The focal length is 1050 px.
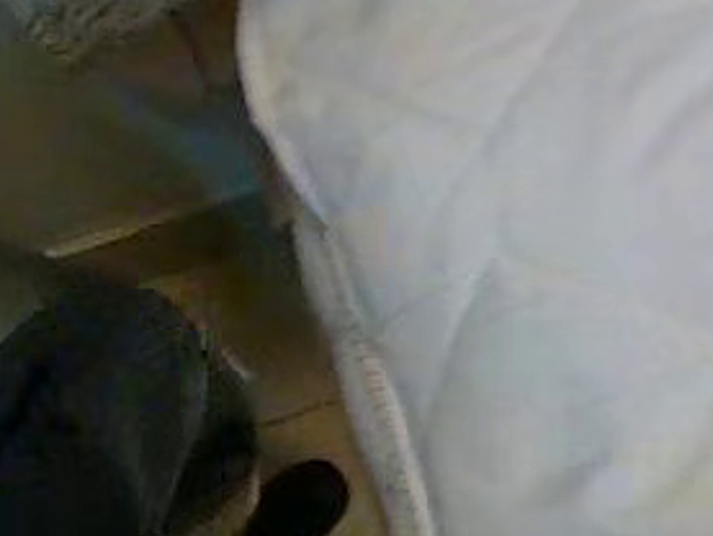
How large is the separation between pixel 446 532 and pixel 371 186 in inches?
4.03

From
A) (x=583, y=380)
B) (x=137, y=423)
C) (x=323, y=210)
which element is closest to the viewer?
(x=137, y=423)

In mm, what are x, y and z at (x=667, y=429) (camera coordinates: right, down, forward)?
(79, 41, 264)

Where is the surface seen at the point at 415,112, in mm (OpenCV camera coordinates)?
(17, -46, 317)

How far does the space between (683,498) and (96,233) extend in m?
0.690

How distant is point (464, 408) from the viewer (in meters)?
0.290

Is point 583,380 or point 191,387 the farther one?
point 583,380

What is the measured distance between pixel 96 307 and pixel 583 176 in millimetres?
221

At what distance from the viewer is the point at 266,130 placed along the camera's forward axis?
34.4 centimetres

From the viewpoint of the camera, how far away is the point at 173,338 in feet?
0.334

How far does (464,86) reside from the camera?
0.315 meters

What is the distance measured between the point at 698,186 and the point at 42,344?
0.768ft

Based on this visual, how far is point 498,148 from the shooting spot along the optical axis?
0.306 m

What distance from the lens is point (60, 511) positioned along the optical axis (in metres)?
0.075

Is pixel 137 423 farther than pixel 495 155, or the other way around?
pixel 495 155

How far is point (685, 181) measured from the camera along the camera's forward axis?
28.6 centimetres

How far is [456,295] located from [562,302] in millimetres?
31

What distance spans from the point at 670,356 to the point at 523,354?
3.9cm

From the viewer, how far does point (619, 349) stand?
275 mm

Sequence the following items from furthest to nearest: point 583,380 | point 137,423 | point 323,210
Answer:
point 323,210 > point 583,380 > point 137,423

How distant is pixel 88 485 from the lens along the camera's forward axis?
79 millimetres

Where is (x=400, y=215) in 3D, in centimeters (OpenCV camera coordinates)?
(1.2, -1.5, 31.2)
